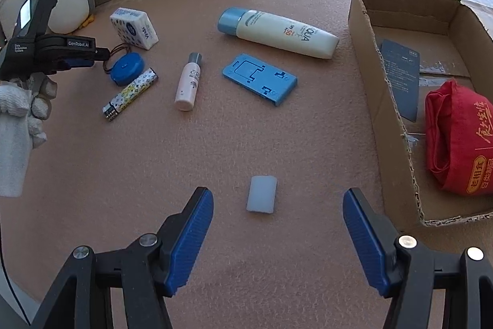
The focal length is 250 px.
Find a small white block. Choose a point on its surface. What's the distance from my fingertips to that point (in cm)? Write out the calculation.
Where the fingertips would meet: pixel (279, 196), depth ~ 12.9 cm
Small white block: pixel (261, 193), depth ~ 19.2 cm
Ahead = object depth - fingertip depth = 19.2 - 12.9 = 6.3 cm
Right of the fingertips ~ -1.3 cm
Down from the fingertips ~ 1.6 cm
Straight-line distance = sqrt(ahead**2 + right**2 + down**2) = sqrt(6.3**2 + (-1.3)**2 + 1.6**2) = 6.6 cm
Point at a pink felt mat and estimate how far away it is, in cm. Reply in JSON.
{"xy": [296, 290], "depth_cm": 16.1}
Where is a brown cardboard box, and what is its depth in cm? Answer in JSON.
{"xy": [368, 37], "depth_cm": 20.2}
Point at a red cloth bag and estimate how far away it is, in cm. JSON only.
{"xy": [472, 141], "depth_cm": 15.7}
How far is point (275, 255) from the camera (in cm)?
17.6
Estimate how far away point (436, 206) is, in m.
0.178
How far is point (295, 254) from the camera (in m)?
0.175
